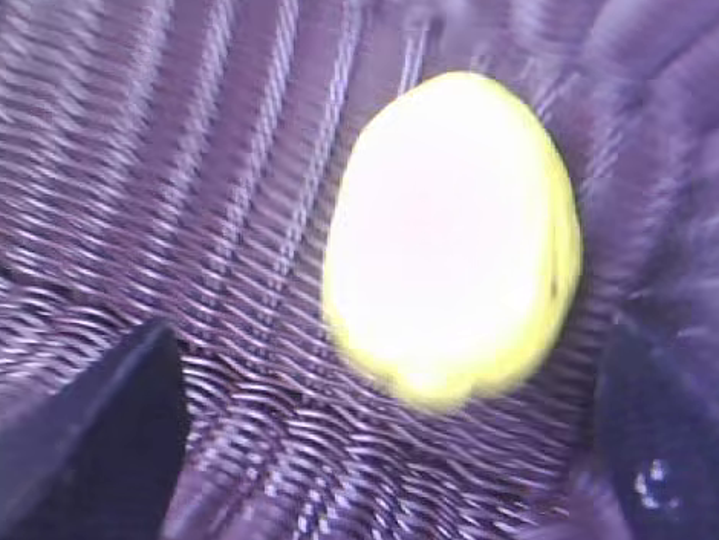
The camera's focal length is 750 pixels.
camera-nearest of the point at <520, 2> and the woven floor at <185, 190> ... the point at <520, 2>
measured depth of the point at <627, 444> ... 4 in
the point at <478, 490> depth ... 10 in
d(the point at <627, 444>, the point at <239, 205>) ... 8 in
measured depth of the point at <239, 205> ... 11 in
